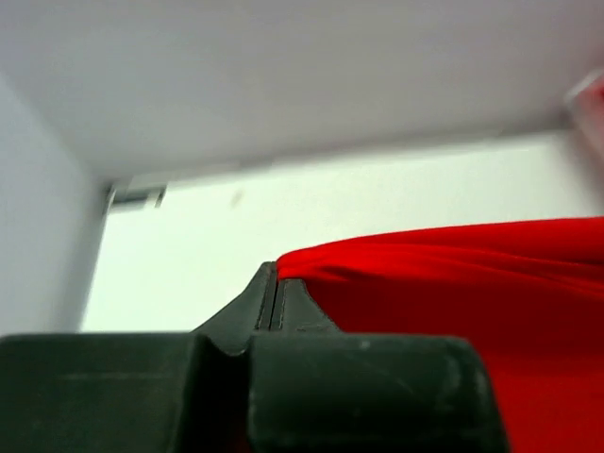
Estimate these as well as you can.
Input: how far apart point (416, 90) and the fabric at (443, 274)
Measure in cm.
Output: Roughly 59.1 centimetres.
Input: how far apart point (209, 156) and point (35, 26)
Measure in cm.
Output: Roughly 33.1 centimetres.
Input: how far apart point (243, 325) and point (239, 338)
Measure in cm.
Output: Roughly 0.9 centimetres.
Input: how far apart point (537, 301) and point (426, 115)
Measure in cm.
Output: Roughly 61.1 centimetres.
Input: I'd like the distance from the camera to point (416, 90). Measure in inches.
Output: Roughly 25.8 inches.
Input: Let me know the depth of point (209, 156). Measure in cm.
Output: Roughly 74.6 centimetres.
